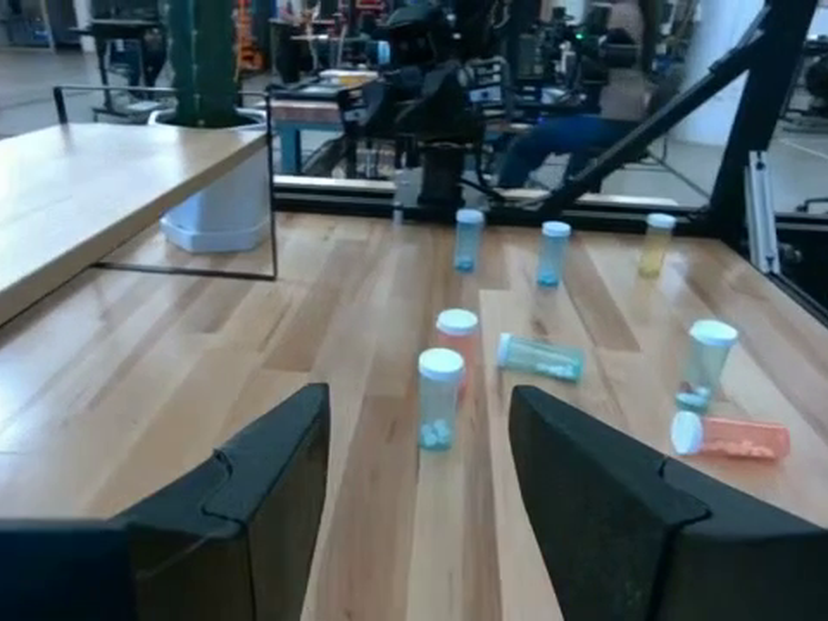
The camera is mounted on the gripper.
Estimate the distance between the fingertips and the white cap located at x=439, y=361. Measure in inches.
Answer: Approx. 8.8 inches
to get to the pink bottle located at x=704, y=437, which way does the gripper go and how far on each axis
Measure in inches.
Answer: Right: 7.8 inches, down: 5.5 inches and forward: 8.3 inches
